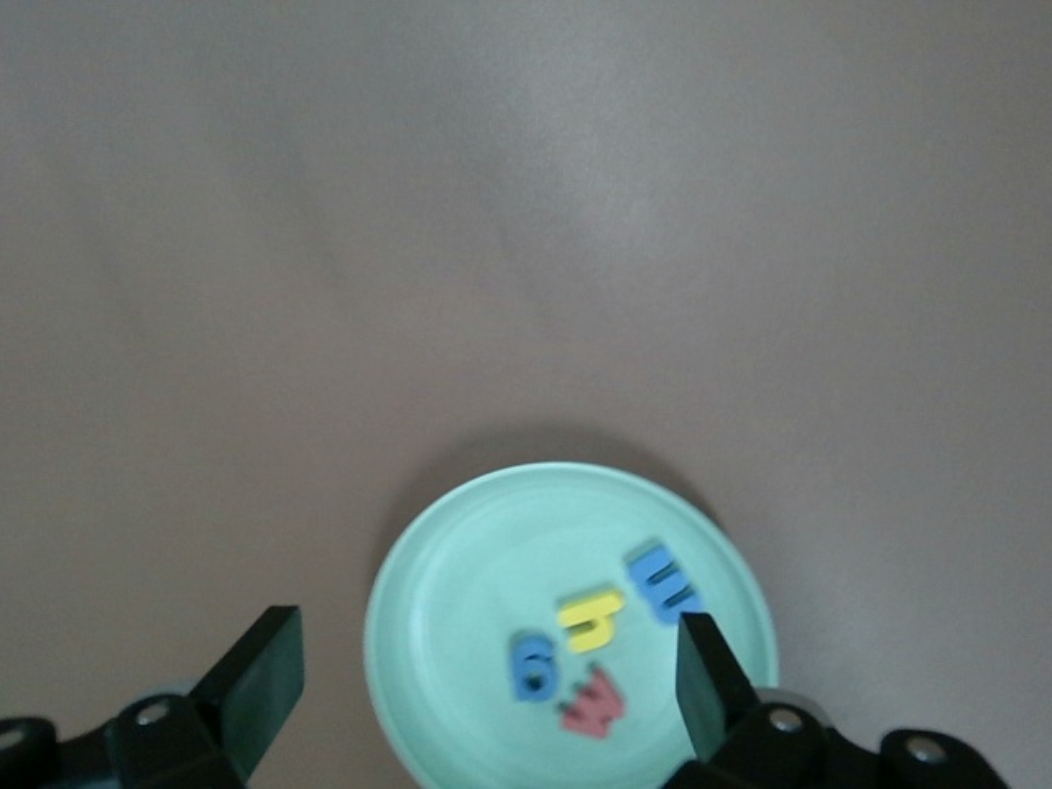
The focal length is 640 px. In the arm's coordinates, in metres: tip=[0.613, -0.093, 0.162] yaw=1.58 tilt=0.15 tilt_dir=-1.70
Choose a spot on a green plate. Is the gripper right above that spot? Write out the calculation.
Green plate: at (535, 538)
Going straight down, the gripper lands at: (558, 504)
Gap right in the image ≈ -0.013 m
Gap up in the image ≈ -0.019 m
Image right, in the arm's axes = (cos(yaw), sin(yaw)) = (cos(1.58), sin(1.58)) = (-0.009, 1.000)
Image up, in the arm's axes = (-sin(yaw), cos(yaw)) = (-1.000, -0.009)
Move = gap right × image right + gap up × image up = -0.013 × (-0.009, 1.000) + (-0.019) × (-1.000, -0.009) = (0.019, -0.013) m
Goal = tip + move = (0.613, -0.093) + (0.019, -0.013) = (0.632, -0.106) m
Length of the move = √(0.019² + (-0.013)²) = 0.023 m
Lined up (within 0.02 m)? 0.023 ≥ 0.02, so no
